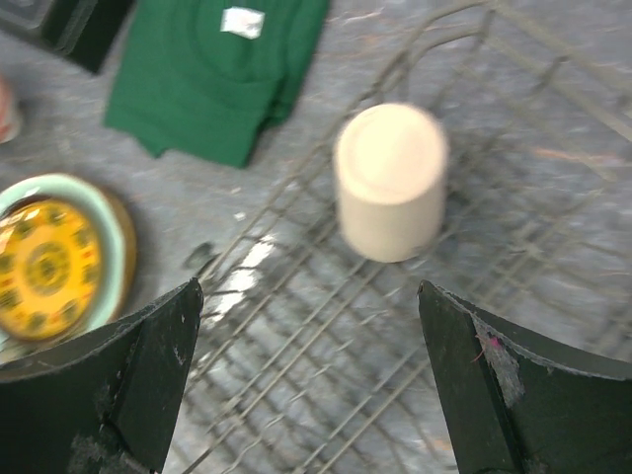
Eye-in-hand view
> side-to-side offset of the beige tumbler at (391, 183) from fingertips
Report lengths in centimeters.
4.5 centimeters to the right.
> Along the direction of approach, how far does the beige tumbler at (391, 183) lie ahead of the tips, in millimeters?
Around 81 millimeters.
